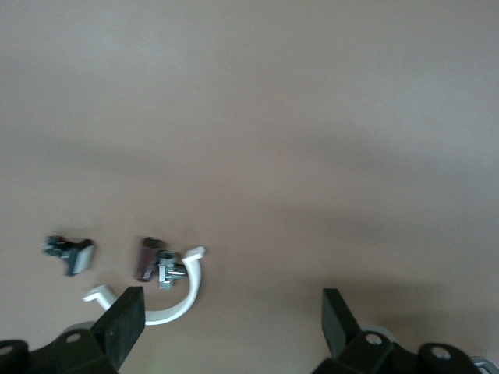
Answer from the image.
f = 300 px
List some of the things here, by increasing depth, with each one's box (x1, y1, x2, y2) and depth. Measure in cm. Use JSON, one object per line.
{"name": "silver metal connector", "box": [159, 251, 187, 291], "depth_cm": 44.7}
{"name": "white curved plastic hook", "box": [83, 246, 205, 326], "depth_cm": 46.0}

